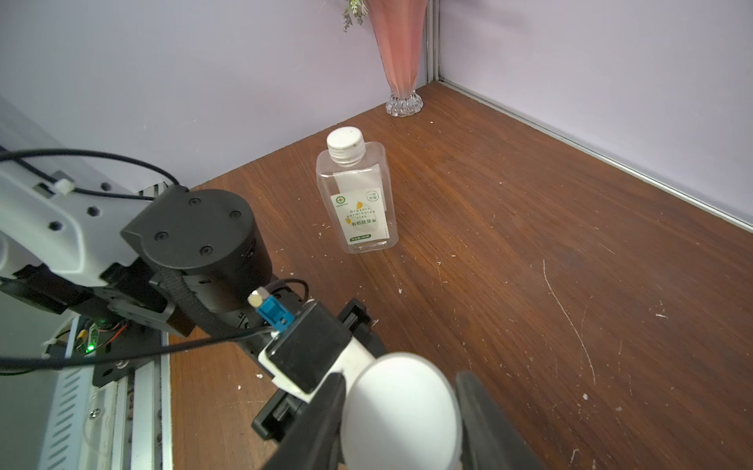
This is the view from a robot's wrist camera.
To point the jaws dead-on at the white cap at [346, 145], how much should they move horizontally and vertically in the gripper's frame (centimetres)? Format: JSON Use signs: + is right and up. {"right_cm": -5, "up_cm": 4}
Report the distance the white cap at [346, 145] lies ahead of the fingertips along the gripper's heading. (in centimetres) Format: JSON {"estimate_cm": 22}
